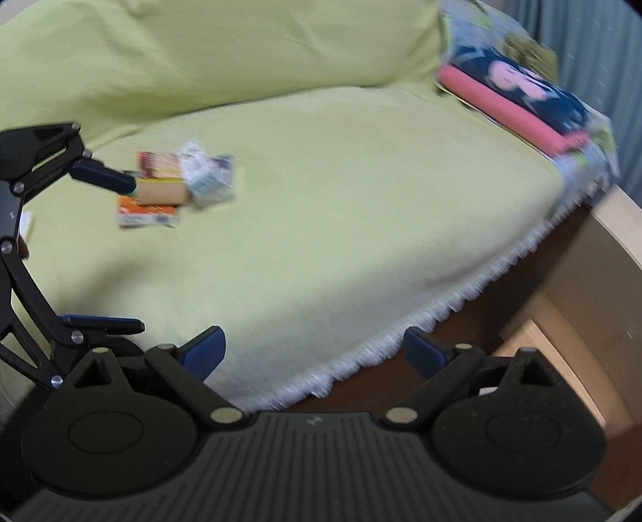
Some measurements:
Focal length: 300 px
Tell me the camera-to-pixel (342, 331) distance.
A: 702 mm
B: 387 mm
B
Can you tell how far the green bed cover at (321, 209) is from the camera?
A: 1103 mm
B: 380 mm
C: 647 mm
B
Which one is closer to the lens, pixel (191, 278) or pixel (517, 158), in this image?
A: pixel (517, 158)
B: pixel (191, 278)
B
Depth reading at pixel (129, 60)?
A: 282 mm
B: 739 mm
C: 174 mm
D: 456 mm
D
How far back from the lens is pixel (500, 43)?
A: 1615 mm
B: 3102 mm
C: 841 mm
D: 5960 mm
C
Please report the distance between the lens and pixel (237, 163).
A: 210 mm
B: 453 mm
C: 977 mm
B
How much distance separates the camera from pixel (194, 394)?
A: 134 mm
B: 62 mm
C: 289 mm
B
